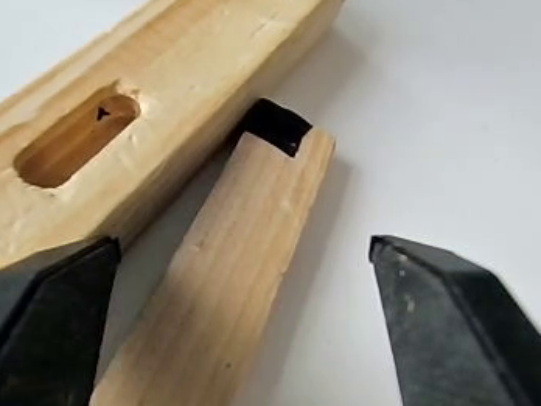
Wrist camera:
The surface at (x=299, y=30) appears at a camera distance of 0.148 m.
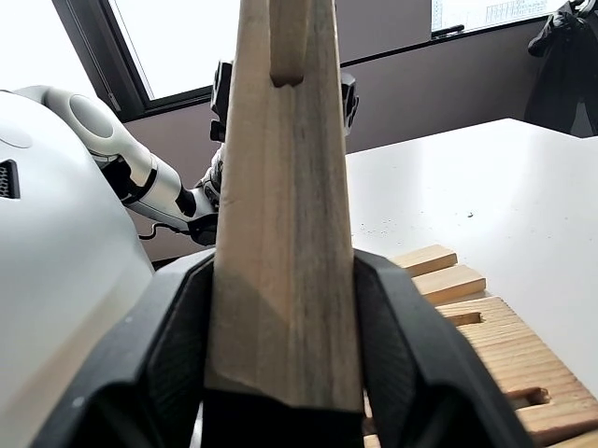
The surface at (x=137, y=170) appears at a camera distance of 0.345 m.
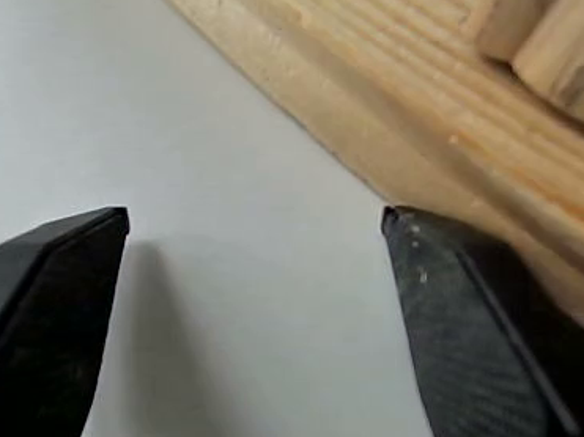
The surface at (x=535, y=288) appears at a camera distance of 0.066 m.
